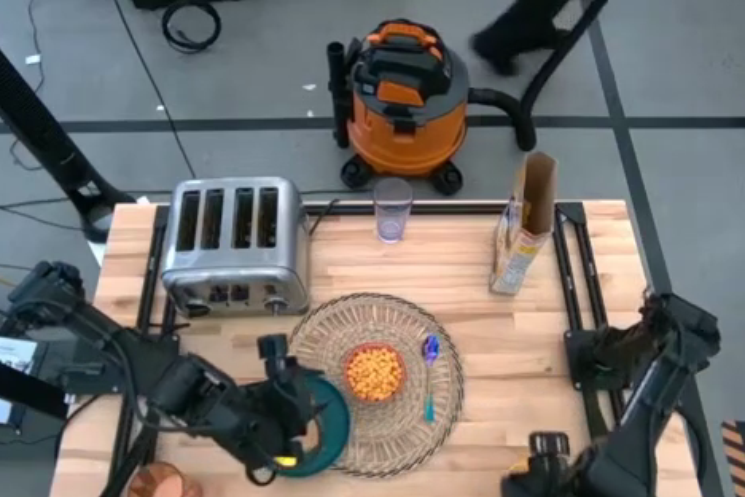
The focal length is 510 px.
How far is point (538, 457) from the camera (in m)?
0.722
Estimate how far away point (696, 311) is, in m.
0.654
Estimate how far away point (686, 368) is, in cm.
57.9
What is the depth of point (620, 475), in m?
0.535
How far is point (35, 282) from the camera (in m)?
0.669
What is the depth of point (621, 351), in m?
0.868
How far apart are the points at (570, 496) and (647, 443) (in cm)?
10.2
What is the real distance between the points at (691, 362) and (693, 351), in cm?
1.3
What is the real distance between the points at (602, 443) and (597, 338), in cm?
41.3
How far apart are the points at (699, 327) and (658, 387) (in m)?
0.134
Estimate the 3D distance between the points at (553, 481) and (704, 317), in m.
0.287
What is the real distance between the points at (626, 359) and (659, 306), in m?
0.269
